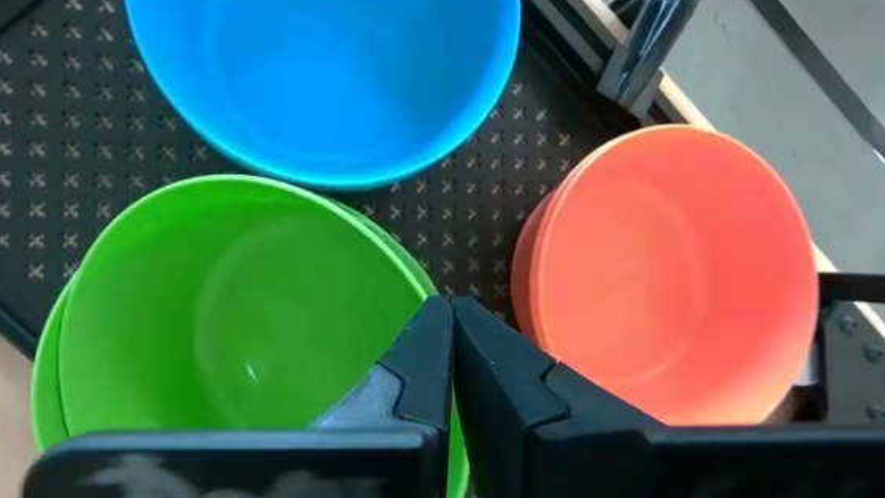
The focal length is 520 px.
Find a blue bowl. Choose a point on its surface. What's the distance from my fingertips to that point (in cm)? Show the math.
Where the fingertips would meet: pixel (464, 326), depth ~ 10.9 cm
Blue bowl: pixel (329, 57), depth ~ 20.9 cm
Forward = object depth - fingertip depth = 20.9 - 10.9 = 10.0 cm
Right of the fingertips ~ -4.5 cm
Down from the fingertips ~ -9.2 cm
Total distance = sqrt(forward**2 + right**2 + down**2) = sqrt(10.0**2 + (-4.5)**2 + (-9.2)**2) = 14.3 cm
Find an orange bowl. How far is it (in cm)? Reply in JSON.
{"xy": [663, 273], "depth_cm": 22.9}
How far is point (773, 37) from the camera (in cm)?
132.0
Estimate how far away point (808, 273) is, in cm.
19.7
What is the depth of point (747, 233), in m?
0.206
